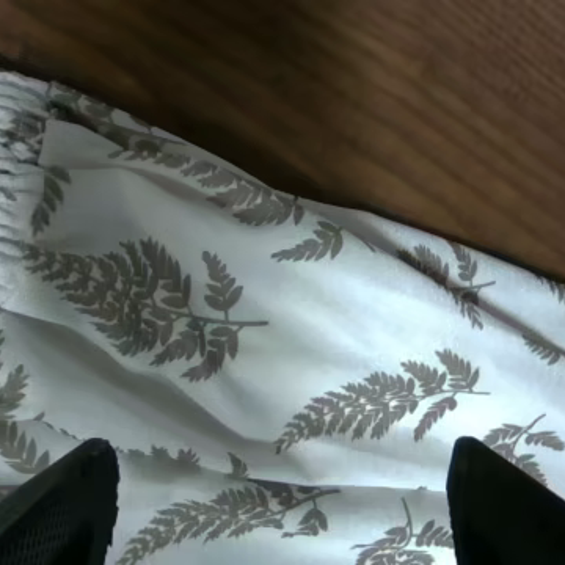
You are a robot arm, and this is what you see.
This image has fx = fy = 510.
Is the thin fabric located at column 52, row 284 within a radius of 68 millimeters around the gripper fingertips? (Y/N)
N.
